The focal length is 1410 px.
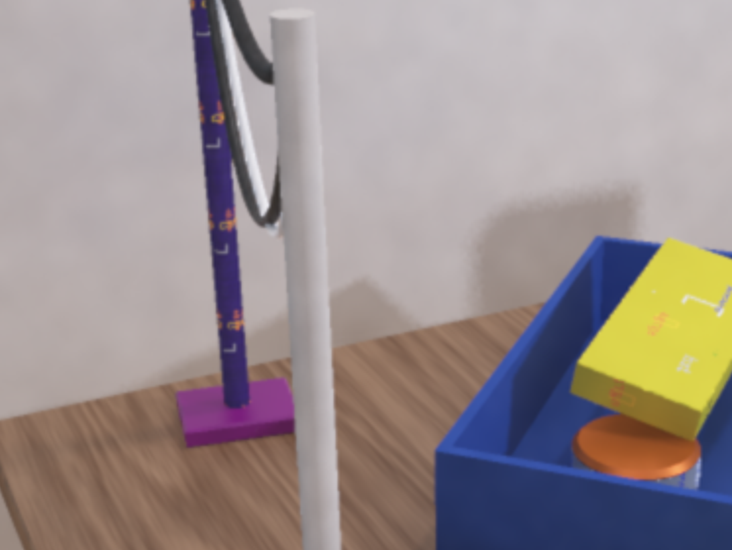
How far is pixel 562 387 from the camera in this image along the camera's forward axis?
1.076 m

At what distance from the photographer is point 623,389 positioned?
36.64 inches

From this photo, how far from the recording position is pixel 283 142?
61.3 centimetres

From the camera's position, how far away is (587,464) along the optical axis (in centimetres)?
90.8

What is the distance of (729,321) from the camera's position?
0.995 metres

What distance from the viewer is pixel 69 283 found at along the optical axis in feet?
4.037

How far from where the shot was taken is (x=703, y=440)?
99.3cm

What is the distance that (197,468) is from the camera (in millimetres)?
989

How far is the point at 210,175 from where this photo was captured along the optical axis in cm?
97.0
